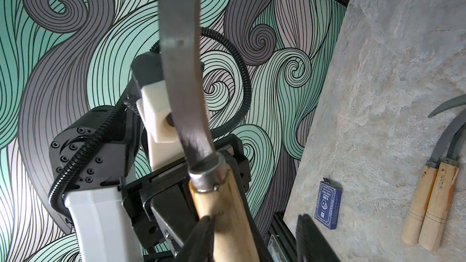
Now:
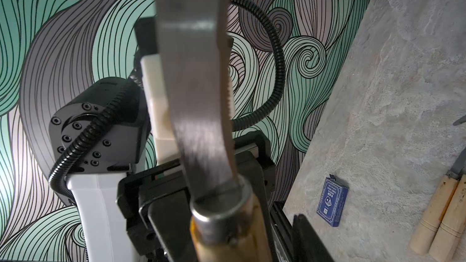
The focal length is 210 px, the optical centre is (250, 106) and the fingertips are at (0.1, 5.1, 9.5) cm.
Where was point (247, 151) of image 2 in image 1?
[224, 150]
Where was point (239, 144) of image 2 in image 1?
[219, 145]
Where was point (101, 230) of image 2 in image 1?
[96, 247]
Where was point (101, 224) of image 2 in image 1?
[96, 241]
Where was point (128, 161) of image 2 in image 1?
[118, 175]
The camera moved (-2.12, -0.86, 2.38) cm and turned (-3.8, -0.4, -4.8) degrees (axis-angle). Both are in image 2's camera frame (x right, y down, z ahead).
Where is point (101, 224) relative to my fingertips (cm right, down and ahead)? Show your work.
In image 1: (96, 241)
Lens distortion: small, but non-square pixels can throw off triangulation
Depth ≈ 21.1 cm
Right of the camera ≈ -15.1 cm
Down from the camera ≈ 11.1 cm
From the fingertips = (right, down, depth) − fingertips = (-15.1, 11.1, 21.1) − (0.1, 5.1, 9.5) = (-15.2, 6.0, 11.6) cm
Is that point where the fingertips would close? no
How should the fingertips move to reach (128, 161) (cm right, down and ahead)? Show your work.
In image 1: (118, 175)
Lens distortion: small, but non-square pixels can throw off triangulation
Depth ≈ 18.4 cm
Right of the camera ≈ -10.8 cm
Down from the camera ≈ 4.5 cm
From the fingertips = (right, down, depth) − fingertips = (-10.8, 4.5, 18.4) − (0.1, 5.1, 9.5) = (-10.9, -0.6, 8.9) cm
Is that point where the fingertips would close? no
